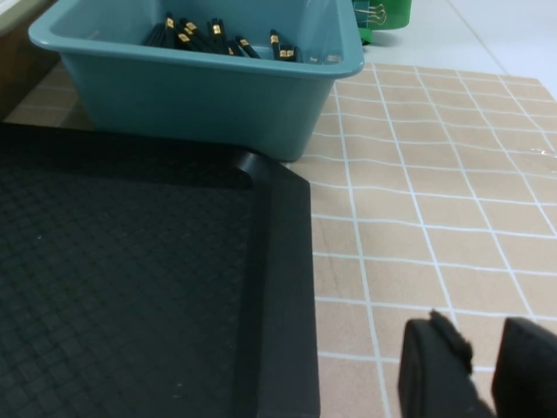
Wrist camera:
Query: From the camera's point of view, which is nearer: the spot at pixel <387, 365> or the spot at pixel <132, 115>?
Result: The spot at pixel <387, 365>.
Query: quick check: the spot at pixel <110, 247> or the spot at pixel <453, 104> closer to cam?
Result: The spot at pixel <110, 247>.
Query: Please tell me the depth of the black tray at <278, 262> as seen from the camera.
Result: 30.0 centimeters.
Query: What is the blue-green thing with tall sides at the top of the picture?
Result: It is a plastic bin.
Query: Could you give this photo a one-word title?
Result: Sorting
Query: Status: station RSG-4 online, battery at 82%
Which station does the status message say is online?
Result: RSG-4
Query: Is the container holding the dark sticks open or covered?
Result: Open at the top
